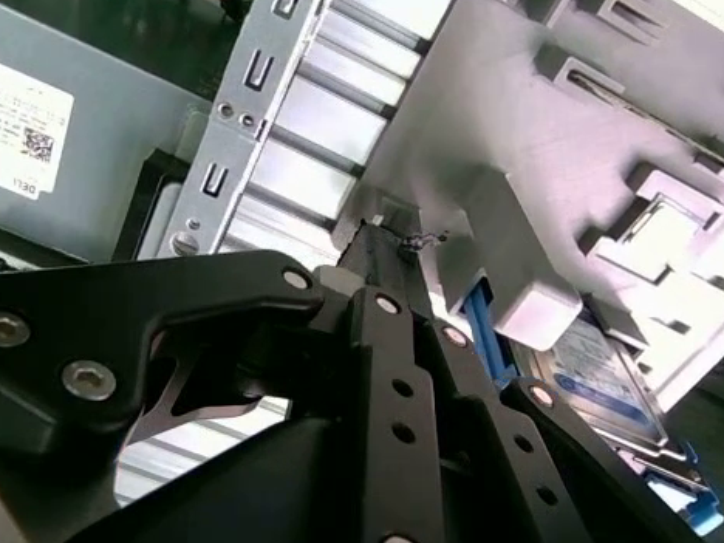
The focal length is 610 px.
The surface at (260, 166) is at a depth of 0.372 metres.
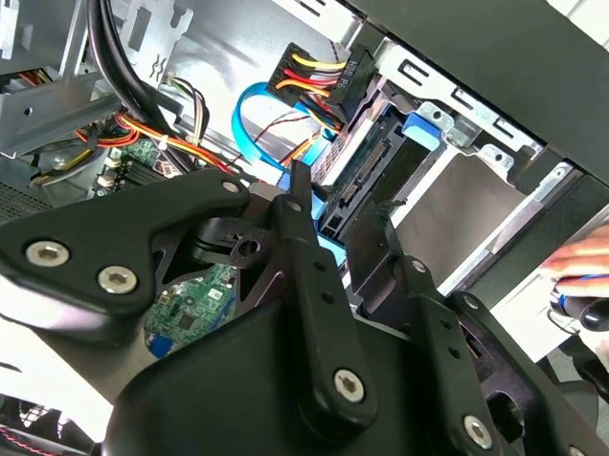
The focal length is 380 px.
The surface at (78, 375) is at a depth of 0.060 metres.
